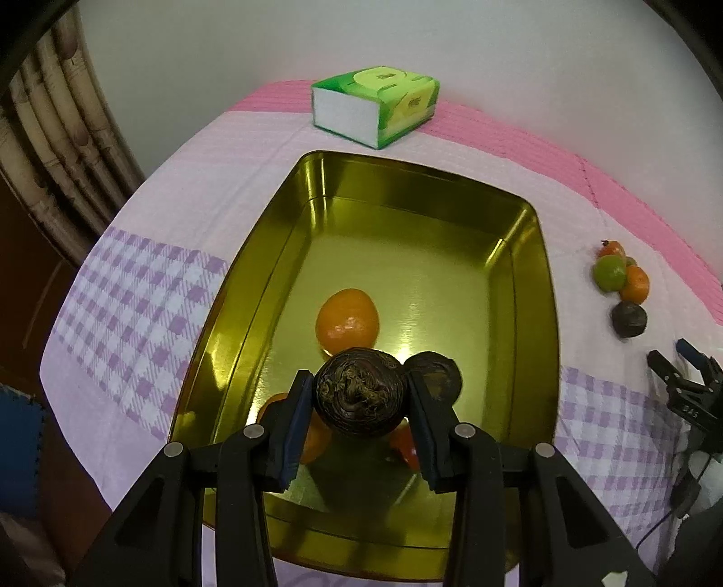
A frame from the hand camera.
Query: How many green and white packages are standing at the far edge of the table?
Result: There is one green and white package.
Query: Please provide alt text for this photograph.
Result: A robotic gripper holds a dark round object above a shiny gold tray on a table covered with a pink, white and purple checked cloth.
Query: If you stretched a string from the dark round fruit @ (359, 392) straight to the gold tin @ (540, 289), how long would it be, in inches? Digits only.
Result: 5.0
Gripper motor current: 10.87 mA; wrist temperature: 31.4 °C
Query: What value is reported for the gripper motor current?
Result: 10.87 mA
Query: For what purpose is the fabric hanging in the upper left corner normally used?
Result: Covering a window or doorway
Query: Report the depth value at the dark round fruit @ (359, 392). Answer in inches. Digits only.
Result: 3.9
